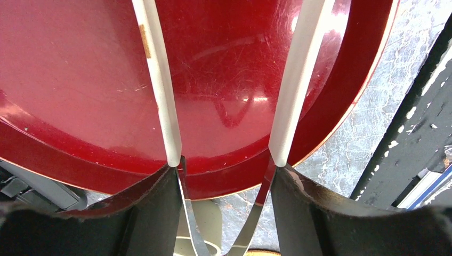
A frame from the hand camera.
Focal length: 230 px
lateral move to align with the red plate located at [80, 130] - 12.7 cm left
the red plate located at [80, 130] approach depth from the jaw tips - 4.6 cm
